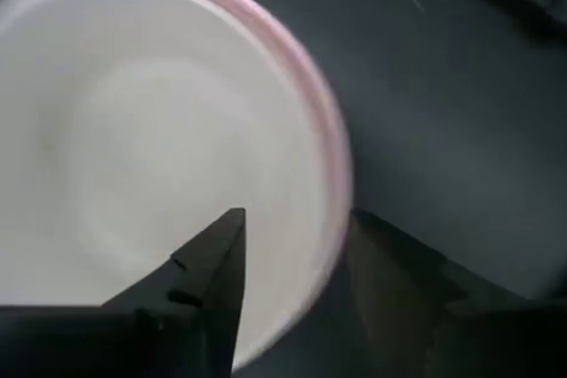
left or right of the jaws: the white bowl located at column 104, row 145 left
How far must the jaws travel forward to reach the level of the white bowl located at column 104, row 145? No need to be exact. approximately 4 in
